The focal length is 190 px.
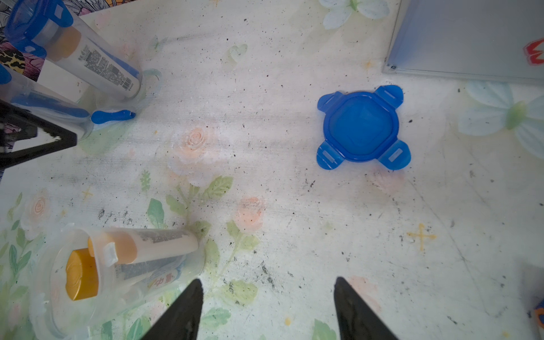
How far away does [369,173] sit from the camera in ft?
0.762

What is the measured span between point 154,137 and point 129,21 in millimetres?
303

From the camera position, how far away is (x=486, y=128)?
0.208 metres

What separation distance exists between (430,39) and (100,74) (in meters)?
0.462

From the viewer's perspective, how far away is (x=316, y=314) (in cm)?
21.9

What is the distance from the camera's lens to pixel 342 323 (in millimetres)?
83

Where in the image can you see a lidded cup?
(97,61)

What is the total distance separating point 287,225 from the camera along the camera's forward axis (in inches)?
9.75

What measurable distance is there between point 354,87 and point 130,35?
1.609 feet

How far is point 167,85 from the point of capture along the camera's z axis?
0.360 metres

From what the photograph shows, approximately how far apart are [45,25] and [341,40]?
15.62 inches

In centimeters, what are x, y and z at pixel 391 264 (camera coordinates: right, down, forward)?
(13.6, 8.9, 20.8)

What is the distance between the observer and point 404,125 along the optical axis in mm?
232

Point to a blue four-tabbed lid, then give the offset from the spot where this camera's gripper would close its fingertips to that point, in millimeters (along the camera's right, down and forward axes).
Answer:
[362, 126], offset (118, -110, 142)

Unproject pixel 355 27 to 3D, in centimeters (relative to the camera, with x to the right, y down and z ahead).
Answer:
(12.8, -20.3, 27.5)

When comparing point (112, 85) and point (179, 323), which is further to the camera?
point (112, 85)

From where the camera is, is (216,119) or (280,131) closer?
(280,131)

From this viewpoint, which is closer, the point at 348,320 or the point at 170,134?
the point at 348,320

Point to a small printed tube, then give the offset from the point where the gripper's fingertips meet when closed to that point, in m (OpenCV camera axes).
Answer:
[159, 275], offset (-0.120, 0.051, 0.116)

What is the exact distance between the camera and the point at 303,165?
25.8 centimetres
